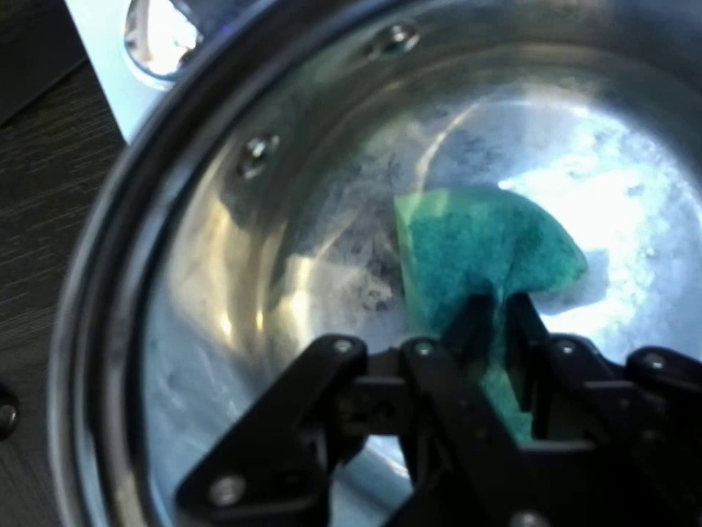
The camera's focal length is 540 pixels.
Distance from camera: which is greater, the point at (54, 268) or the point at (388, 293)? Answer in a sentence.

The point at (54, 268) lies farther out.

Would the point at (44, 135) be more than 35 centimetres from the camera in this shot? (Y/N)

Y

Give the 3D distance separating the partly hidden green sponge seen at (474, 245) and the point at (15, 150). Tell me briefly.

About 91.9 centimetres, straight-line.

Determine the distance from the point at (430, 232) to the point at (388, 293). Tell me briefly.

Around 2.8 centimetres, point to point.

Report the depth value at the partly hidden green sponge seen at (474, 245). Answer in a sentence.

I'd say 15.4 centimetres.

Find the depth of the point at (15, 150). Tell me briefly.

Depth: 87.0 centimetres.

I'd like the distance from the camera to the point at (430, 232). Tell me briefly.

15.5 centimetres or so.

